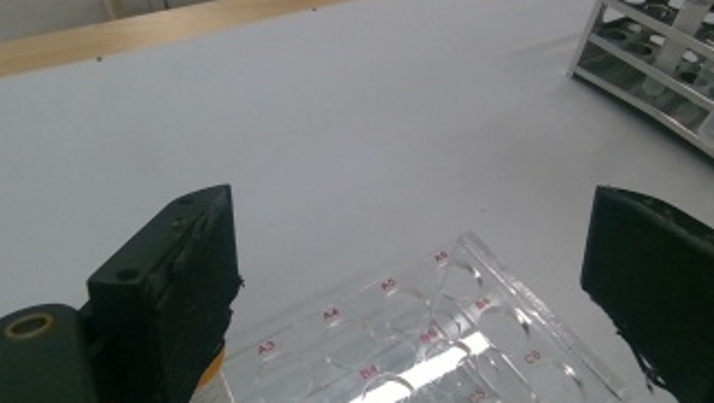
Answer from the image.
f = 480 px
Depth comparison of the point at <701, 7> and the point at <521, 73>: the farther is the point at <521, 73>.
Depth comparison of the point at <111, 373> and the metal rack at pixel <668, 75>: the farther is the metal rack at pixel <668, 75>.
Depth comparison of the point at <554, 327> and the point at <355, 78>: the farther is the point at <355, 78>.
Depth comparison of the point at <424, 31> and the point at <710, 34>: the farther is the point at <424, 31>.
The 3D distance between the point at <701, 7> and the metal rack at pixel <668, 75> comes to 1.8in.
